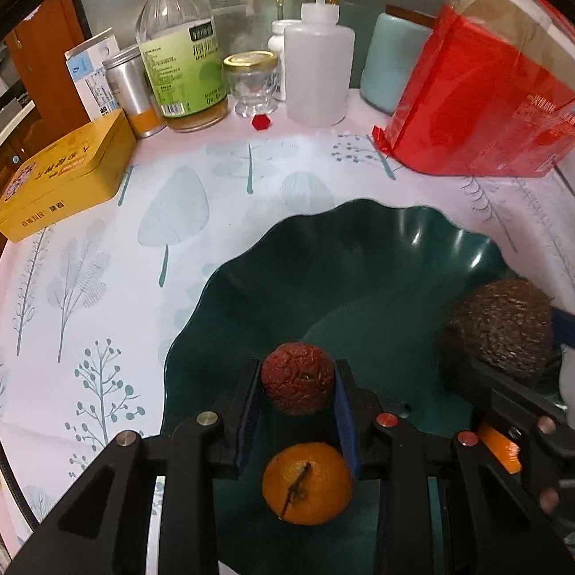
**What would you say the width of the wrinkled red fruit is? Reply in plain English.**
A gripper closing on the wrinkled red fruit needs an opening of about 0.030 m.

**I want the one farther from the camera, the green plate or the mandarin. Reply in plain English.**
For the green plate versus the mandarin, the deeper object is the green plate.

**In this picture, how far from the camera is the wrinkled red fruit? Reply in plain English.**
From the lens, the wrinkled red fruit is about 0.101 m away.

